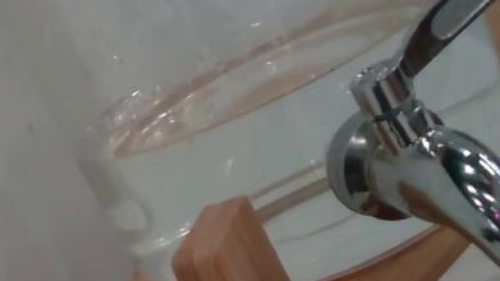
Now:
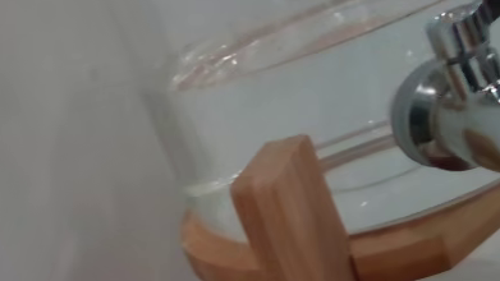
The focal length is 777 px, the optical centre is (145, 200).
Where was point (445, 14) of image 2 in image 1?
[368, 71]
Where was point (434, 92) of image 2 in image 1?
[366, 142]
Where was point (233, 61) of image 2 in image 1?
[170, 119]
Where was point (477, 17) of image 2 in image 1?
[400, 72]
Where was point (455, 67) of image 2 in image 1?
[383, 123]
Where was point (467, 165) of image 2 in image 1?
[404, 215]
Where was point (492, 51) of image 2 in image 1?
[419, 104]
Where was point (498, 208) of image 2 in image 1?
[442, 251]
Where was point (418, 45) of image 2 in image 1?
[346, 97]
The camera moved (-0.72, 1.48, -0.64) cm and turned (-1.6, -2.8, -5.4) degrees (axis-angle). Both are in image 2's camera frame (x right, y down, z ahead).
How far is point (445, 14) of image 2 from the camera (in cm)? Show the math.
In image 1: (368, 71)
Lens distortion: small
With the camera's turn undone = (368, 71) rotated by (1.6, 2.8, 5.4) degrees = (423, 70)
Disparity in y = 70 − 14 = 56 px
Pixels from centre = 70 − 200 = -130 px
Depth = (focal length × move down − pixels from centre × move ahead) ÷ disparity = (777 × 1.48 − (-130) × (-0.64)) ÷ 56 = (1149.96 − 83.2) ÷ 56 = 1066.76 ÷ 56 = 19.0 cm
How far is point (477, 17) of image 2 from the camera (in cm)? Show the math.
In image 1: (400, 72)
Lens distortion: small
With the camera's turn undone = (400, 72) rotated by (1.6, 2.8, 5.4) degrees = (456, 74)
Disparity in y = 74 − 17 = 57 px
Pixels from centre = 74 − 200 = -126 px
Depth = (focal length × move down − pixels from centre × move ahead) ÷ disparity = (777 × 1.48 − (-126) × (-0.64)) ÷ 57 = (1149.96 − 80.64) ÷ 57 = 1069.32 ÷ 57 = 18.8 cm
